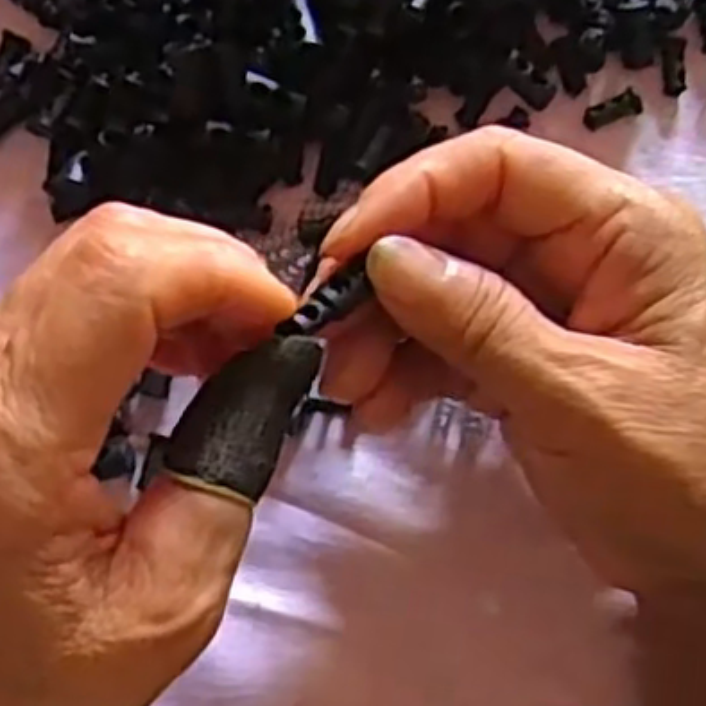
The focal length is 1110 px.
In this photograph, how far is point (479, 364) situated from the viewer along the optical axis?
244 millimetres

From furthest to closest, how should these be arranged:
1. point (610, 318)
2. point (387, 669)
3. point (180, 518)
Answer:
point (387, 669) > point (610, 318) > point (180, 518)

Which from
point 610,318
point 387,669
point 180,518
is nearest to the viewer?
point 180,518

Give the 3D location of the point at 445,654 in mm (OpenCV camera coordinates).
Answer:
(25, 82, 302)

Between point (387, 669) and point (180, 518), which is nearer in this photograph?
point (180, 518)

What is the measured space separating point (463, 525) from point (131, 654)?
11.3 cm

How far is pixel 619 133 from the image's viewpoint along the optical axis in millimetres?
321

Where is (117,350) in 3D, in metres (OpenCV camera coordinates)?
(-0.042, 0.000, 0.202)

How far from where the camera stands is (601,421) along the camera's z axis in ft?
0.756

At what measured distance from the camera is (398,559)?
30.5 cm

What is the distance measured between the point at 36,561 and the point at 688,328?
0.464 ft

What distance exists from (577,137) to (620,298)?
0.091m

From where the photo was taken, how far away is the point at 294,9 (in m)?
0.303

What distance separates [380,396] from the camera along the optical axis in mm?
263

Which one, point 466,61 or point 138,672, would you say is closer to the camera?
point 138,672

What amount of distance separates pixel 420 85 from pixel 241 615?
0.507ft

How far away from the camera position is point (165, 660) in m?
0.226

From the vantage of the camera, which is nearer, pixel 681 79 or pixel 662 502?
pixel 662 502

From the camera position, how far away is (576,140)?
32.1cm

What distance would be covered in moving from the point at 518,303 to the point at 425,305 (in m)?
0.021

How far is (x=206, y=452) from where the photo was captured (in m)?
0.225

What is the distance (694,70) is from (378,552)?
0.167 meters

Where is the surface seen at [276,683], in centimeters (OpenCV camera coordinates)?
(-2.0, 8.9, 30.2)
